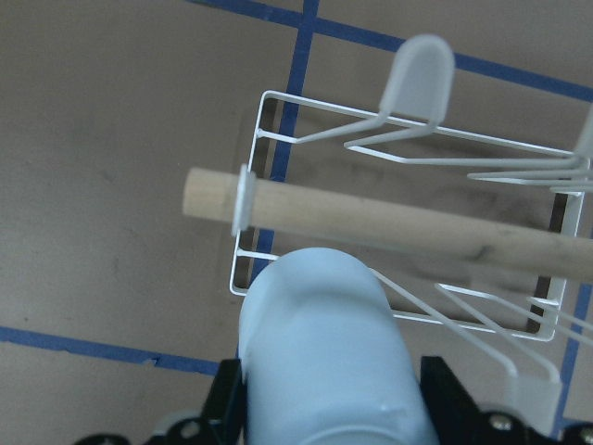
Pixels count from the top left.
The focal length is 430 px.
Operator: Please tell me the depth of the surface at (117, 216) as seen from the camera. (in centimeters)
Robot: ~28.0 cm
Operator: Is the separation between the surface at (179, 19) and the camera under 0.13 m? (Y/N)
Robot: N
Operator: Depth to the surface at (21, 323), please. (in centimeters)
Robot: ~27.9 cm
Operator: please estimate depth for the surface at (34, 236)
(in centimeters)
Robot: ~27.6 cm
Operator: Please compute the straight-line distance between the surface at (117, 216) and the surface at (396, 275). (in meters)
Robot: ~0.190 m
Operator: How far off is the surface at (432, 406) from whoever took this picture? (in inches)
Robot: ~5.4 in
